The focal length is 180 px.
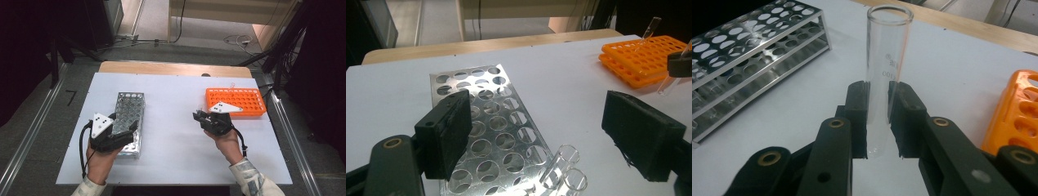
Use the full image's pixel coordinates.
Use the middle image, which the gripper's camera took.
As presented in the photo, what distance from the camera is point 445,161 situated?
6.8 centimetres

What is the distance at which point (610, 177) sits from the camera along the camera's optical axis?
0.232 meters

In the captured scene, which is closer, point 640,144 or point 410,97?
point 640,144

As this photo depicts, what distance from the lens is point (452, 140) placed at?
0.073 meters

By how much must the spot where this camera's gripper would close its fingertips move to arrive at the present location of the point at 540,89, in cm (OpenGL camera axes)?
(3.3, 1.9, -23.8)

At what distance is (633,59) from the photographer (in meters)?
0.378

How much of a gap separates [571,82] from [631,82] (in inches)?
4.87

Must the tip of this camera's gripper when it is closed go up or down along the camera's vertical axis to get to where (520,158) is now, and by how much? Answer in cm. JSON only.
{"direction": "down", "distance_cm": 5.3}

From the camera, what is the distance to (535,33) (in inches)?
85.51

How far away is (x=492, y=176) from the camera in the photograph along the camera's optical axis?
0.483 ft

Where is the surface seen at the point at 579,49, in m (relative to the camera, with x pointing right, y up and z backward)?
(0.166, 0.135, -0.489)

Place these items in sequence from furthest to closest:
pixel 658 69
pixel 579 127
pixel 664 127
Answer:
1. pixel 658 69
2. pixel 579 127
3. pixel 664 127

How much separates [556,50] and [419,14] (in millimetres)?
2493

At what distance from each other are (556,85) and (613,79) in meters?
0.143

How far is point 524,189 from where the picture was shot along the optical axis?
142 millimetres

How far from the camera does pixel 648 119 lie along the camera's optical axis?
0.070m

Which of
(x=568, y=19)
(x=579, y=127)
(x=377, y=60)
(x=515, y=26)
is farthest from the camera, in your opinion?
(x=515, y=26)

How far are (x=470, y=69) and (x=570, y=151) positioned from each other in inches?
7.30

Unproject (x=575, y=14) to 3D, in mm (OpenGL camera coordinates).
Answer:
(532, 776, -1649)

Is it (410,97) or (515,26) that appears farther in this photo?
(515,26)

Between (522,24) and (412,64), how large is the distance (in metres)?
2.188

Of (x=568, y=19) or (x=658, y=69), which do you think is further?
(x=568, y=19)

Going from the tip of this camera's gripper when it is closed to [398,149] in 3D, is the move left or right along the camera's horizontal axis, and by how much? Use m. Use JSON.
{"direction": "left", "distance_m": 0.049}

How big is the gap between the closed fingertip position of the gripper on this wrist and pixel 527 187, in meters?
0.077

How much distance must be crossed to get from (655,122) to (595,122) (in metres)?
0.249

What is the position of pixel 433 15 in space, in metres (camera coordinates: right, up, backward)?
(-1.133, 1.084, -2.320)

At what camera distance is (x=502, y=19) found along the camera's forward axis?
240.7 cm
